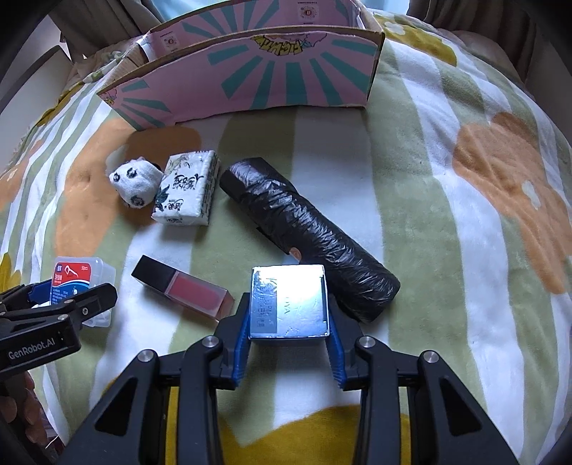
(1) Measure the width of the shiny silver box at (289, 302) from the image. No need to be exact.
Solution: ~37 millimeters.
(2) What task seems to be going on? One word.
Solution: Grasping
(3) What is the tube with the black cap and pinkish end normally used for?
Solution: Coloring the lips
(4) What's the distance to the soft blanket at (446, 118) from the camera position? No need to be exact.
Solution: ~179 millimeters.
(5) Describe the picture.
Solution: A gripper with blue fingertips is at a shiny silver box on a floral striped cloth, with a black-wrapped object, a lip gloss tube, small wrapped items and a pink and teal cardboard box nearby.
